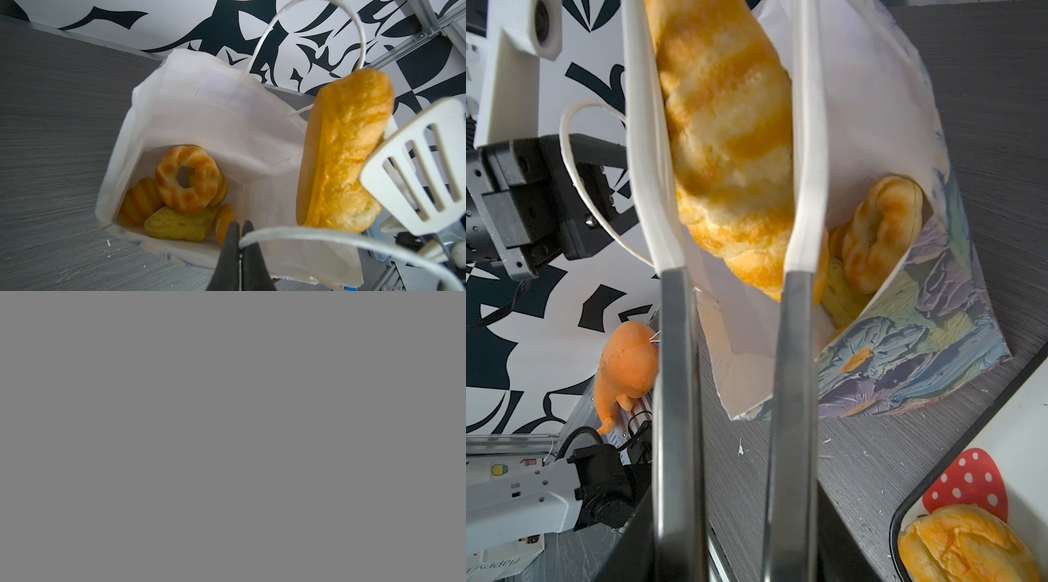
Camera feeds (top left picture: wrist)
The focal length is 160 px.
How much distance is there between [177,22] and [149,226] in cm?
40.3

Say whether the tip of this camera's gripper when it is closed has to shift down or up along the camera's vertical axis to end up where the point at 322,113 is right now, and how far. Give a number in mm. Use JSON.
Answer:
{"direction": "up", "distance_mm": 66}

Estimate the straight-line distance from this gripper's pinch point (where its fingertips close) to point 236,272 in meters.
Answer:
0.03

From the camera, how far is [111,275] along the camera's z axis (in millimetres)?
248

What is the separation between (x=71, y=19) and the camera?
33.2 centimetres

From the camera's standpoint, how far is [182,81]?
0.15 m

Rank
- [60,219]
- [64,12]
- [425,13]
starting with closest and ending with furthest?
1. [60,219]
2. [64,12]
3. [425,13]

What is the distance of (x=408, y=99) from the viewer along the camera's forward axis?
0.60 meters

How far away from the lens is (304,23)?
0.46 m

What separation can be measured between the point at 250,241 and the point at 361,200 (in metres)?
0.08

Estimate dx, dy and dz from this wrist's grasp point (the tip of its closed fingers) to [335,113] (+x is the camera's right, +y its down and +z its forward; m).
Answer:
(0.059, -0.066, 0.003)

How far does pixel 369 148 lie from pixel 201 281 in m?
0.36

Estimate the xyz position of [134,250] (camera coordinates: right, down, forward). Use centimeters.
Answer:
(-17.4, 17.4, 27.1)

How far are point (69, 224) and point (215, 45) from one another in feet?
1.53

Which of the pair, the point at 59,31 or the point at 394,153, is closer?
the point at 394,153

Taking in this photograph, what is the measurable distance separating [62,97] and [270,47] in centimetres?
50.7

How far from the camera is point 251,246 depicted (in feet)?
0.24

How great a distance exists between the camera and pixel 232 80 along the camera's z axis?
162mm

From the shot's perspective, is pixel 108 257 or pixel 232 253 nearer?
pixel 232 253

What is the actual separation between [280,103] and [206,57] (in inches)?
3.44

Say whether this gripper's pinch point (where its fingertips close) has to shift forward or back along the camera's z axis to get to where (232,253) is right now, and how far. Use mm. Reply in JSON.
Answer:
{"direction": "back", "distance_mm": 25}

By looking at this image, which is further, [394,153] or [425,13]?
[425,13]

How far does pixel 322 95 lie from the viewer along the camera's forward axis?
10.7 centimetres

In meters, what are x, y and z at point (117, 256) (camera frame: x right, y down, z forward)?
(-0.192, 0.174, 0.259)

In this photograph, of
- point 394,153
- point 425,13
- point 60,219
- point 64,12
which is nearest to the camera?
point 394,153

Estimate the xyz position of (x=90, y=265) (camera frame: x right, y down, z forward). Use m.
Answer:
(-0.219, 0.175, 0.240)

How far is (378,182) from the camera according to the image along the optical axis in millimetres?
99
